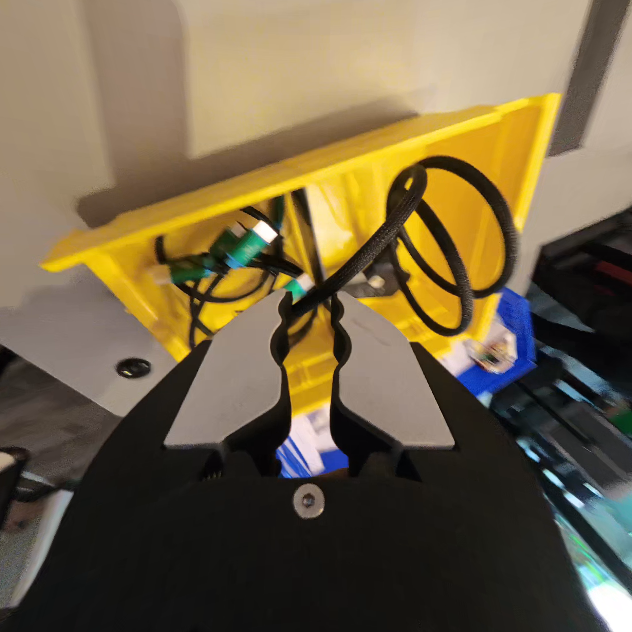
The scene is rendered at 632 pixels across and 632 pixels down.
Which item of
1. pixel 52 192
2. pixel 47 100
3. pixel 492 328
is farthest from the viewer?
pixel 492 328

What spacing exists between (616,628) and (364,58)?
270.19 inches

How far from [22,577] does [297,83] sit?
248.6 cm

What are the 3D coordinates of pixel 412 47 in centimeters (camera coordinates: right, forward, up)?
(7.3, 20.3, 20.2)

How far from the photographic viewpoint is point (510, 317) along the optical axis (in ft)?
1.82

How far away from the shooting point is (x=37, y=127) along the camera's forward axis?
17.0 centimetres

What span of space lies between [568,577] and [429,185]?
27.9 centimetres

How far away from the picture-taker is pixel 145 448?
0.06m

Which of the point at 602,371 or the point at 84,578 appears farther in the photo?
the point at 602,371

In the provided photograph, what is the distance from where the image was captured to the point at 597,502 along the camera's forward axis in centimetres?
346.0

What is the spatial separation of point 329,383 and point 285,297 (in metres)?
0.19

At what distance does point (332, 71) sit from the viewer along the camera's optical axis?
0.20m

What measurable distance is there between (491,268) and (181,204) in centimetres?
24.5

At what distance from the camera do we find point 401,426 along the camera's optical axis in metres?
0.07

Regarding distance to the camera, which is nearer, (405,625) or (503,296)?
(405,625)

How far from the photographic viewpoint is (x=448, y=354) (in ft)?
2.11

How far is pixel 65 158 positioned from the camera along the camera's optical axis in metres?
0.18

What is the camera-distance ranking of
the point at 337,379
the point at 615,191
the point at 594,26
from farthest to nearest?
the point at 615,191
the point at 594,26
the point at 337,379

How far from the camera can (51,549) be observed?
48 millimetres

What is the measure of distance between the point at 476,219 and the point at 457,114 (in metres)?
0.09

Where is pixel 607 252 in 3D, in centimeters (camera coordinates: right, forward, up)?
(181.7, 170.6, 39.4)

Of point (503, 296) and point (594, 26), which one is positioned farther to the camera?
point (503, 296)

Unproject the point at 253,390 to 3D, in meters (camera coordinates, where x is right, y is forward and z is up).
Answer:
(-0.017, 0.076, -0.021)
